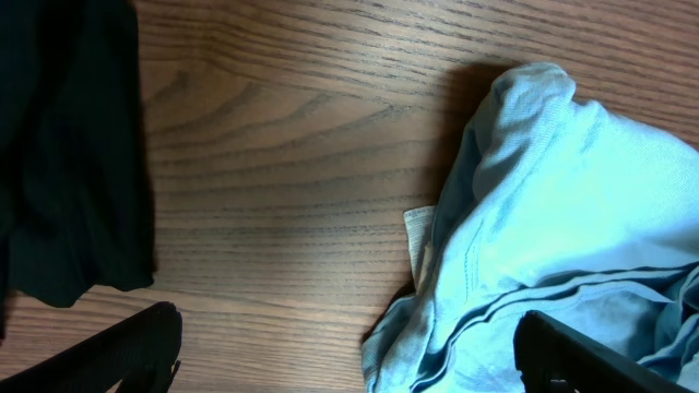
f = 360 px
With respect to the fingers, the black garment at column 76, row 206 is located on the left.
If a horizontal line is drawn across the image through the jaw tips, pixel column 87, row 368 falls below it.
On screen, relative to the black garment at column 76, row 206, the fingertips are lower.
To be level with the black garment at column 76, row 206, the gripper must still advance 6.2 centimetres.
